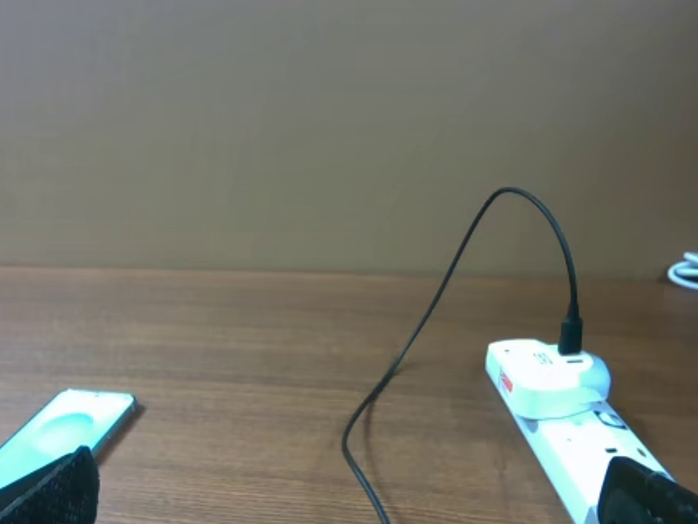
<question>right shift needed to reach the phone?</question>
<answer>No.</answer>
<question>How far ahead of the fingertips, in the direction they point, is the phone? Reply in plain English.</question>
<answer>The forward distance from the fingertips along the gripper's axis to the phone is 24.5cm.</answer>
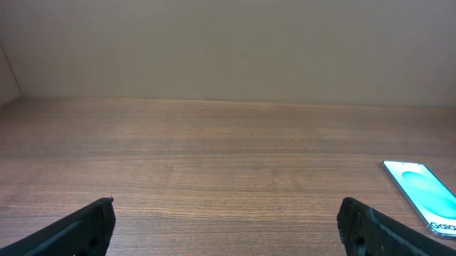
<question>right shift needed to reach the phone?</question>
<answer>Yes.</answer>
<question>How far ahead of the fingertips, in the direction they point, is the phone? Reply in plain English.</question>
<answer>The forward distance from the fingertips along the gripper's axis to the phone is 18.1cm.</answer>
